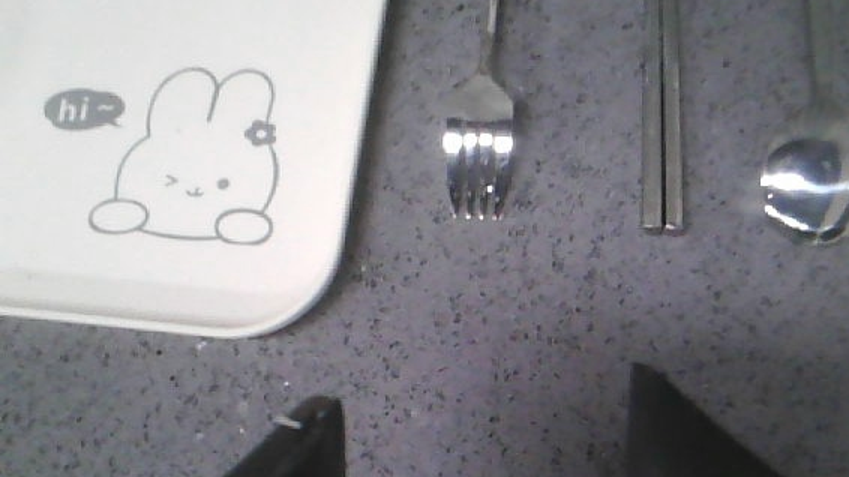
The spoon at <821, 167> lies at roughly 25.5 centimeters from the camera.
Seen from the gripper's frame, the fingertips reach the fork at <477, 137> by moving 0.3 centimeters left, 1.4 centimeters up and 16.4 centimeters forward.
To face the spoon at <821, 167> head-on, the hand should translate 11.4 centimeters right and 0.6 centimeters up.
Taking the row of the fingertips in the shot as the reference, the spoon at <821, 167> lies above it.
